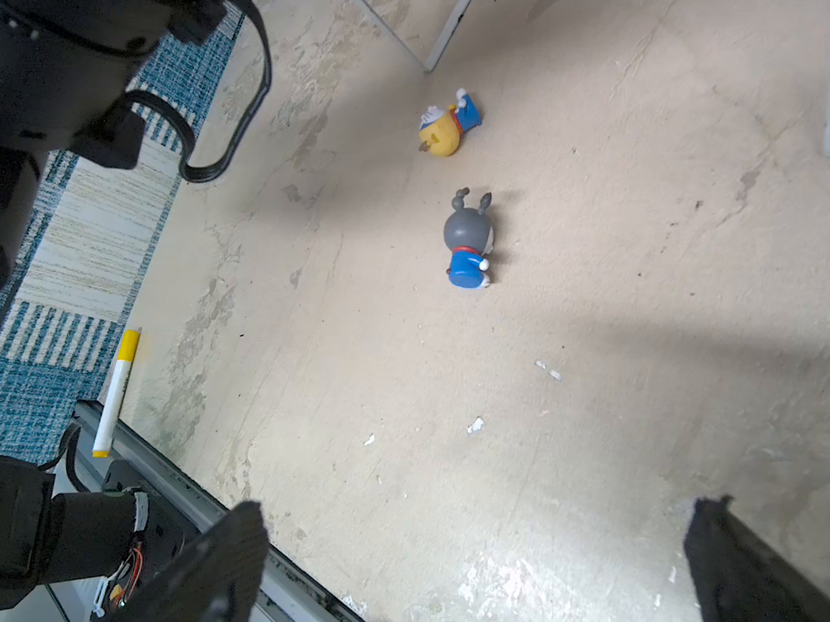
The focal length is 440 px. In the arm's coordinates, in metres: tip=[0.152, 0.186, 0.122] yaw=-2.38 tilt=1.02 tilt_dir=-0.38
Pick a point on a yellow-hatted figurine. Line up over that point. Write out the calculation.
Yellow-hatted figurine: pixel (443, 126)
Going straight down, the gripper lands at: (627, 511)
Gap right in the picture ≈ -0.080 m
Gap up in the picture ≈ 0.213 m
Picture right, in the arm's axes = (cos(yaw), sin(yaw)) = (cos(-2.38), sin(-2.38)) = (-0.724, -0.690)
Picture up, in the arm's axes = (-sin(yaw), cos(yaw)) = (0.690, -0.724)
Move = gap right × picture right + gap up × picture up = -0.080 × (-0.724, -0.690) + 0.213 × (0.690, -0.724) = (0.205, -0.099) m
New position = tip + move = (0.152, 0.186) + (0.205, -0.099) = (0.357, 0.087) m
Distance to move = √(0.205² + (-0.099)²) = 0.228 m
Lined up already (within 0.02 m)? 0.228 ≥ 0.02, so no
